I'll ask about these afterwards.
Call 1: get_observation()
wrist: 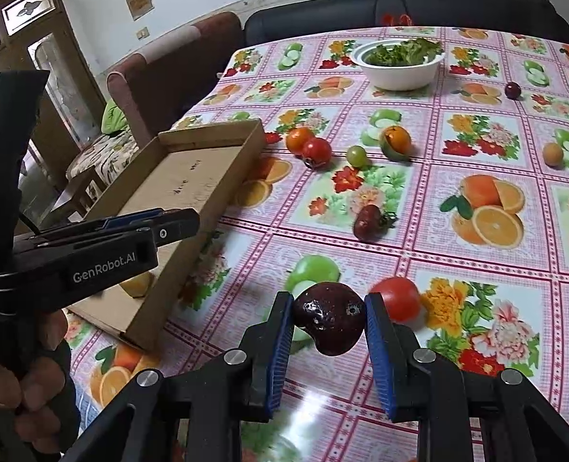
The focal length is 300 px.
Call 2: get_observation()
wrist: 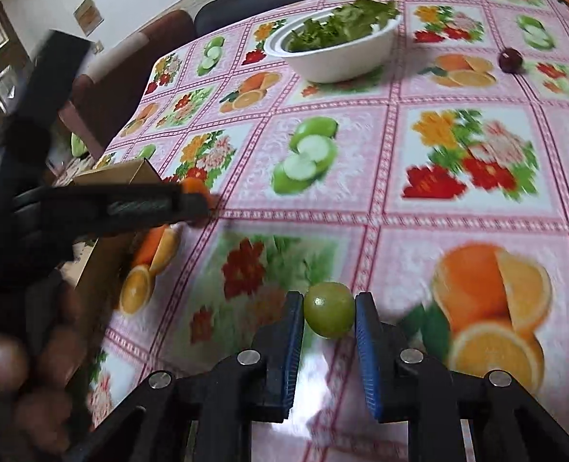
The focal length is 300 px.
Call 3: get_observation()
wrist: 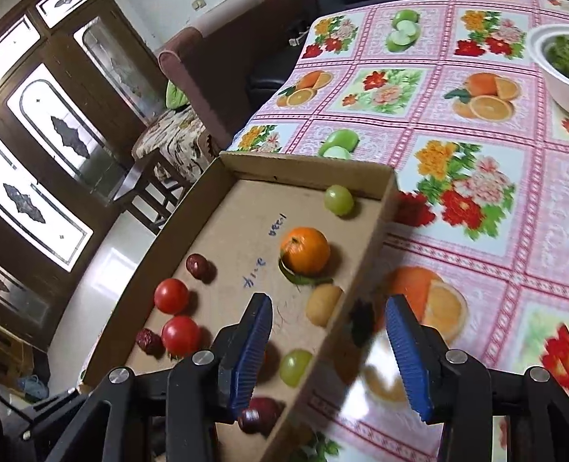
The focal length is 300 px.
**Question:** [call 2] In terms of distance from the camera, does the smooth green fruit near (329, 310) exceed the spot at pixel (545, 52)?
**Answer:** nope

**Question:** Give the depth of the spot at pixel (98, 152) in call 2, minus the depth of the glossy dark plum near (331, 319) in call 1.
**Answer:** 110.4cm

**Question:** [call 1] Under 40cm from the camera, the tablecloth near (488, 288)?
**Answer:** yep

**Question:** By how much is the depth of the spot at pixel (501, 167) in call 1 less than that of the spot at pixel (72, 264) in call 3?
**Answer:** 222.8cm

